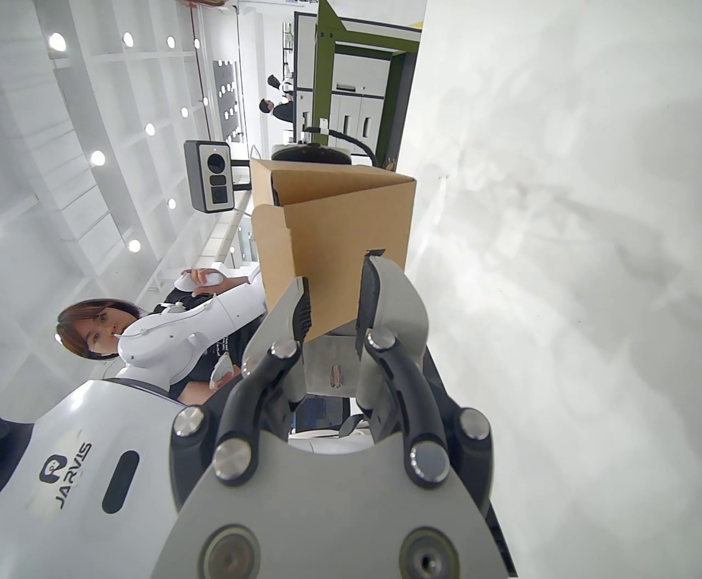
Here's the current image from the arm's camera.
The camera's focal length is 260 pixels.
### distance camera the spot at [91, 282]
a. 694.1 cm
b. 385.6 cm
b.

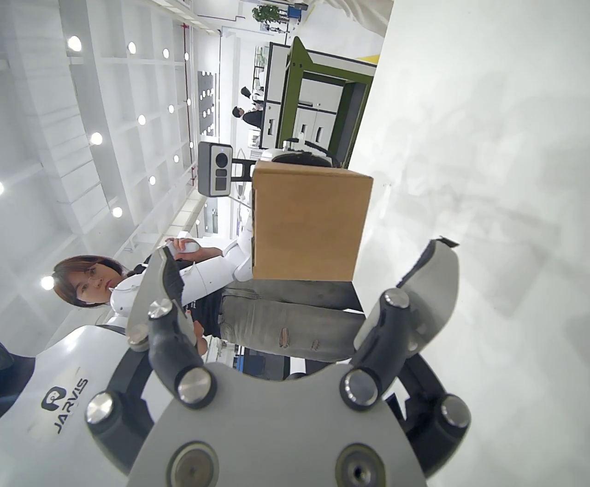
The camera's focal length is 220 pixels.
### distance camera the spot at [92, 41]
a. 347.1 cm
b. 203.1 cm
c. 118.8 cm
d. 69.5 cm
a.

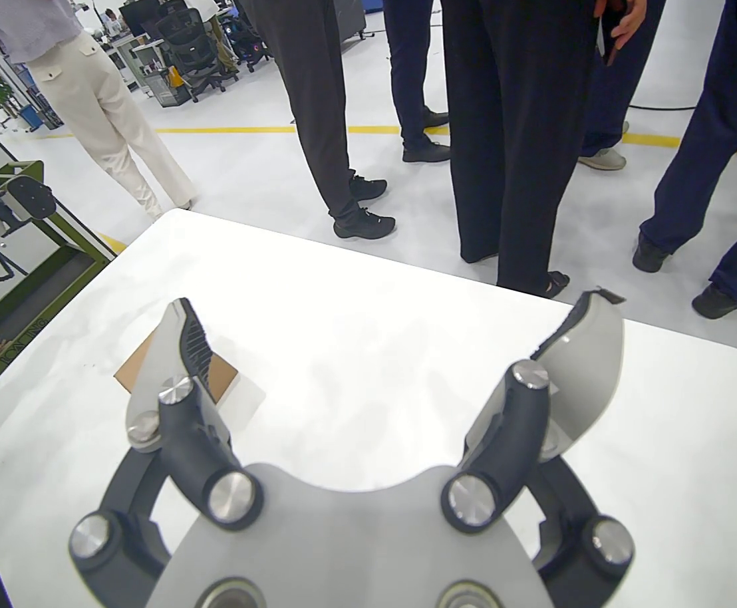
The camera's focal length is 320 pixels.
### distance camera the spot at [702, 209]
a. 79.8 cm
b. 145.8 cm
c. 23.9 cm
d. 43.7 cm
a.

